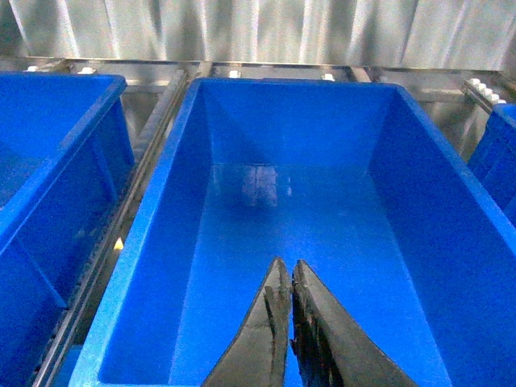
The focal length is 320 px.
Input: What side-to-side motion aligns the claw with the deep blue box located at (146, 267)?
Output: Left: 11.1 cm
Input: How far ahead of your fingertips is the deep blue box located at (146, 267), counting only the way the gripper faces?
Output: 14.7 cm
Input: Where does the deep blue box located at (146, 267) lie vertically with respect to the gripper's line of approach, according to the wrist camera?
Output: Down: 13.4 cm
